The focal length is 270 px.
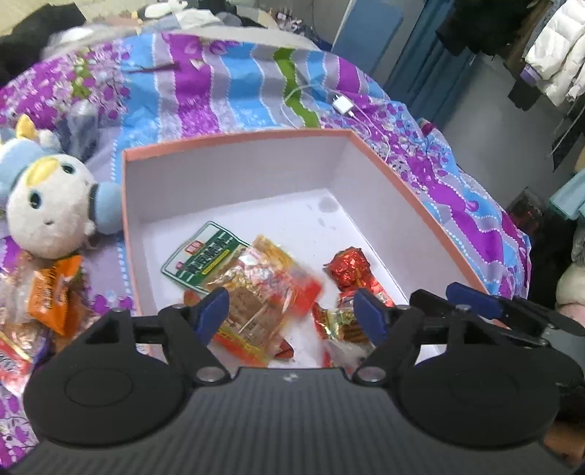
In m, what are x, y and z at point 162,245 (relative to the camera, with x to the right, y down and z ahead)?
(-0.161, 0.020, 0.313)

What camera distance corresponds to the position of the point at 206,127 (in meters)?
0.470

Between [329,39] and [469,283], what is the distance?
1840 millimetres

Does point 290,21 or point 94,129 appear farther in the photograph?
point 290,21

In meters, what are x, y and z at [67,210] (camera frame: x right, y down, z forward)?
(-0.239, -0.020, 0.218)

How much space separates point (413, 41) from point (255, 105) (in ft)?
6.566

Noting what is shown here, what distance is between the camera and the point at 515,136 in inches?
55.19

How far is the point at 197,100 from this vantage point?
1.634ft

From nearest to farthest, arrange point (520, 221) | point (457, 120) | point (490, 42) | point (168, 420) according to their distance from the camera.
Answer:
point (168, 420) → point (490, 42) → point (520, 221) → point (457, 120)

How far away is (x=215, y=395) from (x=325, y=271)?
12.06 inches

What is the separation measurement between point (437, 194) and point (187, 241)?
501 millimetres

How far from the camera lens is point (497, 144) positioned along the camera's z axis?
5.114ft

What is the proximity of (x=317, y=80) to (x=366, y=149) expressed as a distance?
386 millimetres

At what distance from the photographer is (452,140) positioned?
6.230ft

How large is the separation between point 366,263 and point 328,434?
32.0 cm

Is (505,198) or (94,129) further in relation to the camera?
(505,198)

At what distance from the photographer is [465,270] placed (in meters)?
0.258

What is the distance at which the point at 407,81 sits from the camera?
1.914m

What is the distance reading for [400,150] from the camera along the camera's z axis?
0.599 m

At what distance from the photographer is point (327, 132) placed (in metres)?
0.359

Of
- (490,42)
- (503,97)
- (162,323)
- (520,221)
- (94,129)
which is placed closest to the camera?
(162,323)

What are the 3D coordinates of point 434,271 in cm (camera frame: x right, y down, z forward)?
(17.3, 5.2, 29.9)

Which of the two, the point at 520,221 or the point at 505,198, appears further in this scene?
the point at 505,198
